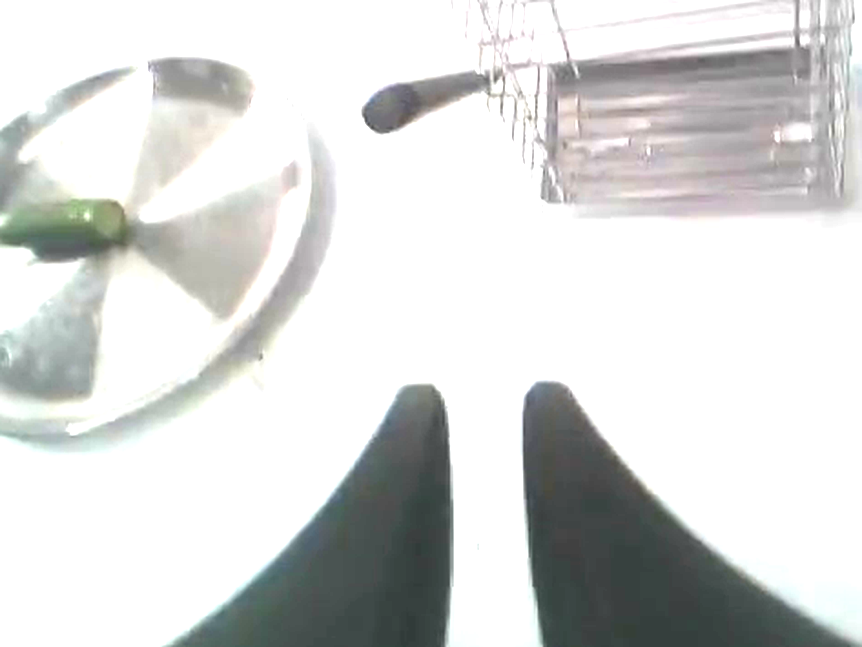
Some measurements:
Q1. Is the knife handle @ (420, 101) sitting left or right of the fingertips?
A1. left

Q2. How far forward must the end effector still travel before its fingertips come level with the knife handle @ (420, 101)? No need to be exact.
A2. approx. 446 millimeters

